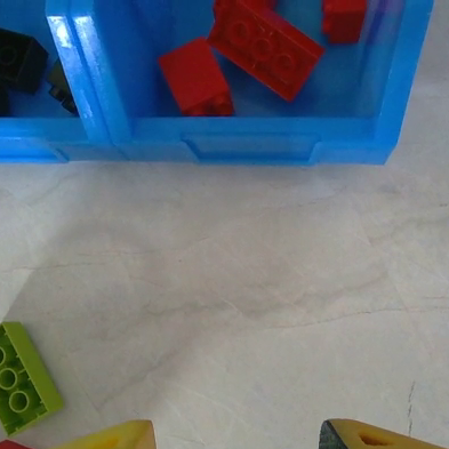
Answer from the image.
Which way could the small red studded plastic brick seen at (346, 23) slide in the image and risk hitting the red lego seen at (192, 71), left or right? left
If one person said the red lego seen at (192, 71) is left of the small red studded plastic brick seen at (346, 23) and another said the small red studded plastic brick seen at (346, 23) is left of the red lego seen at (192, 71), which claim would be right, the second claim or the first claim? the first claim
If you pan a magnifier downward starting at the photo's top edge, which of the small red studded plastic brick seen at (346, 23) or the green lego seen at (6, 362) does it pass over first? the small red studded plastic brick
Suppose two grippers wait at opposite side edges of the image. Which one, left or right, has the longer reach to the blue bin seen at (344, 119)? left
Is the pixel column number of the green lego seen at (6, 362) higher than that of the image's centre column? no
